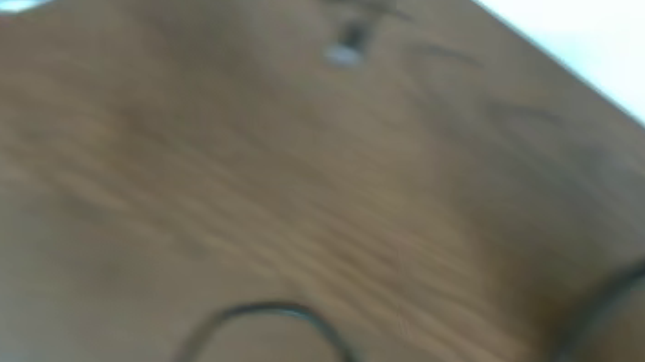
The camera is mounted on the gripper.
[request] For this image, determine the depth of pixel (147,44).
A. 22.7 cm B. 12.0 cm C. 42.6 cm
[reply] C
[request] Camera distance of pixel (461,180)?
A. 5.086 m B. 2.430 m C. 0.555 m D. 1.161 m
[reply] C
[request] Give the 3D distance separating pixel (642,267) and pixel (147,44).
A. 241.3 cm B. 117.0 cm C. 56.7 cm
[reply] C
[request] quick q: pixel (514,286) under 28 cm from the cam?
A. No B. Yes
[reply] A
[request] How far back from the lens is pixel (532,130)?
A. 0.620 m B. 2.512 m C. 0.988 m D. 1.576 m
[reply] A
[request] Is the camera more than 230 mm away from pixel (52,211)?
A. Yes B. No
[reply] A
